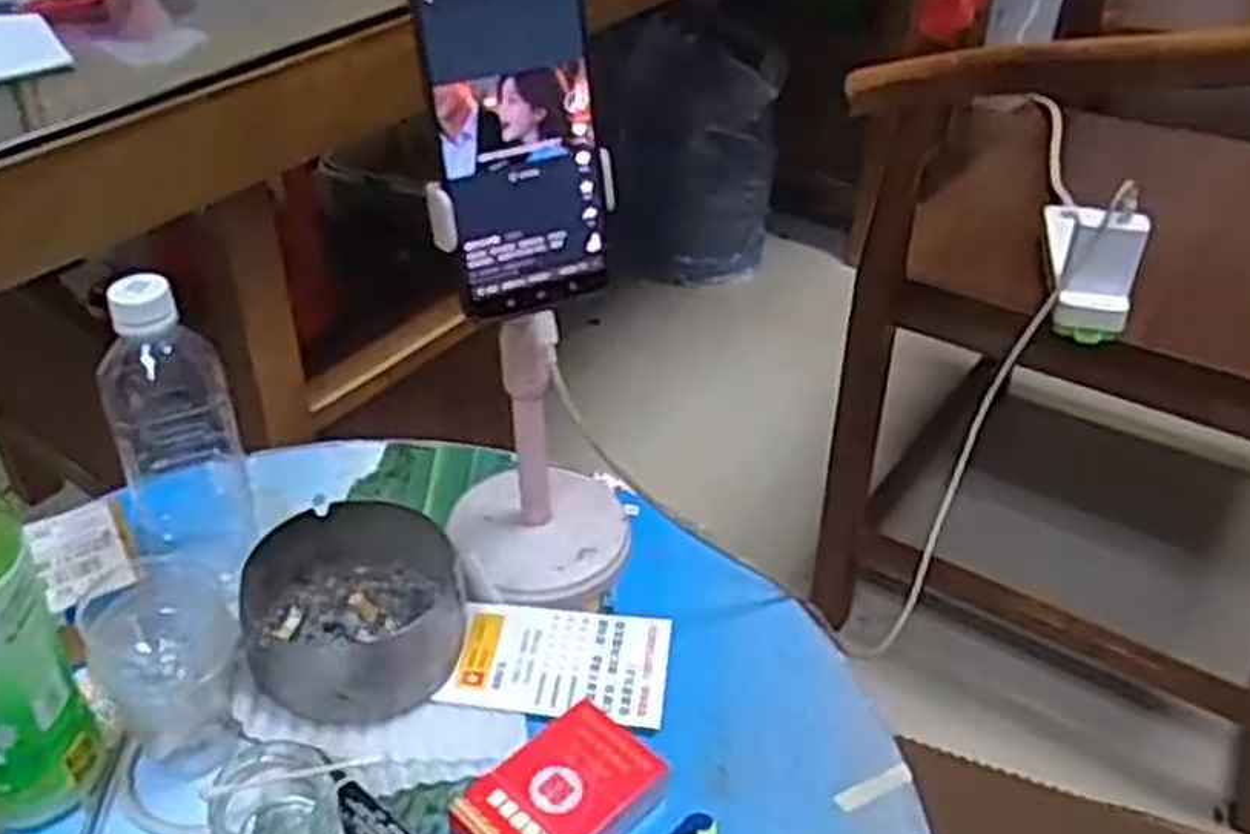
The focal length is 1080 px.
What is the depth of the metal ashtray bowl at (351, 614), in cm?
58.0
